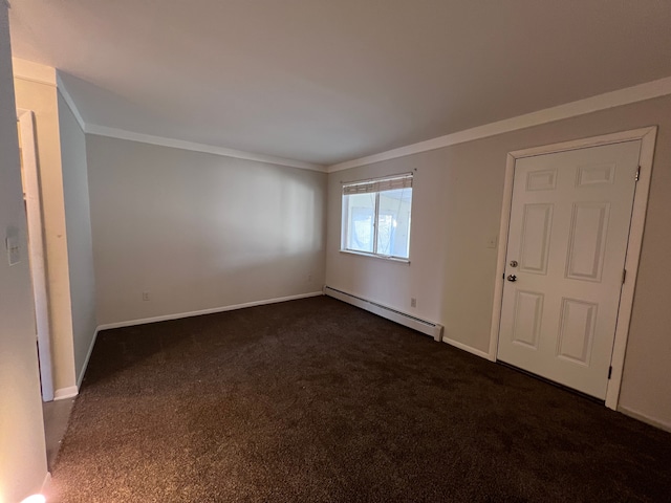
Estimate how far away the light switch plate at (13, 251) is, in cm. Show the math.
Edges: (11, 237), (14, 265)
True size ≈ 11.6 cm
Size in pixels = √((14 - 11)² + (265 - 237)²) = 28 px
Focal length ≈ 290 px
Depth = focal length × true size / size in pixels = 290 × 11.6 / 28 = 120.1 cm
